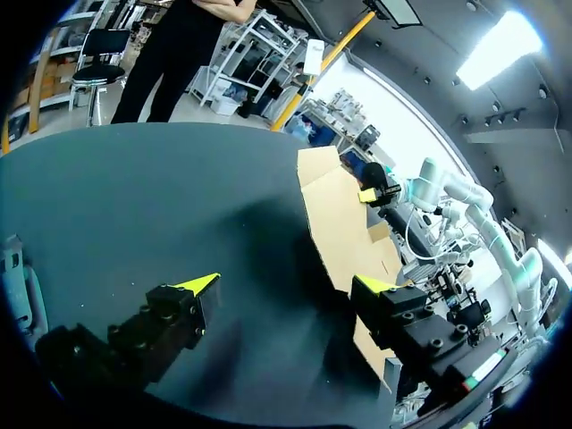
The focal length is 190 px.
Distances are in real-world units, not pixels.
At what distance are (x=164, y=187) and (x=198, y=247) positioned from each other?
3.90 inches

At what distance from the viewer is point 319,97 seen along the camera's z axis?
14.514ft

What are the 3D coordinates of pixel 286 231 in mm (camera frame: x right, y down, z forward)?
(-2, 36, 304)

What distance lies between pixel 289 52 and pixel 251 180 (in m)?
3.68

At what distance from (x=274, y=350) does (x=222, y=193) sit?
0.743 feet

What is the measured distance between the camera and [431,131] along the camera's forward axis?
3441 millimetres

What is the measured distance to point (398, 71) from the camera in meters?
3.05

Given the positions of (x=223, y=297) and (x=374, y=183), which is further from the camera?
(x=374, y=183)

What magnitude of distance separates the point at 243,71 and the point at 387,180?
3138 millimetres

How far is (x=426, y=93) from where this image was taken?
2901mm

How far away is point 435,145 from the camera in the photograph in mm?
3480

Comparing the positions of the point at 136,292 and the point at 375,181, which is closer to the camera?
the point at 136,292

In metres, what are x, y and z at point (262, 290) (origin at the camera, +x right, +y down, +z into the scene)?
(-0.029, 0.094, 0.203)

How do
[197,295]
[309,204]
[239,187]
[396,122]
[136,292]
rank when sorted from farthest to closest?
[396,122]
[239,187]
[309,204]
[136,292]
[197,295]

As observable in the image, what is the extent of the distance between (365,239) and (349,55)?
17.805 ft

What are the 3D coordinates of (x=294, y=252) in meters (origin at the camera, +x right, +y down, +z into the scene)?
(0.011, 0.065, 0.281)

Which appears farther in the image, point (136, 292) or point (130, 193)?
point (130, 193)

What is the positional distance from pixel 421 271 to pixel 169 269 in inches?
87.21

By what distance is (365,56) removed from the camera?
326.4 cm

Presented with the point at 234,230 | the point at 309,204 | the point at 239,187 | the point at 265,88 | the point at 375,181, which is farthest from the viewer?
the point at 265,88

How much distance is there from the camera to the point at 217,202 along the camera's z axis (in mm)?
256

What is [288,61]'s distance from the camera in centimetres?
298.7

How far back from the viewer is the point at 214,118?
2.34m
